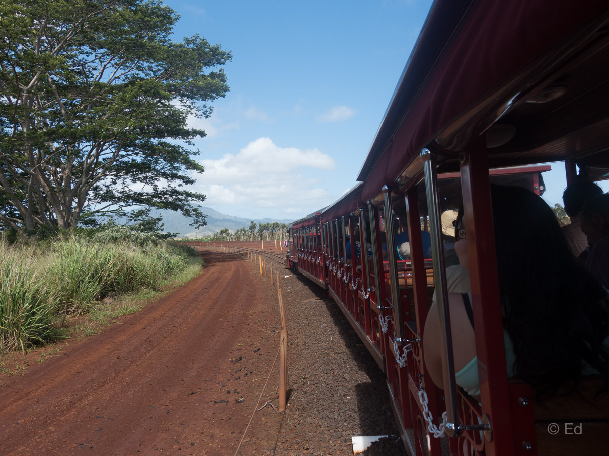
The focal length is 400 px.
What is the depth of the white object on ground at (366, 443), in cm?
365.8
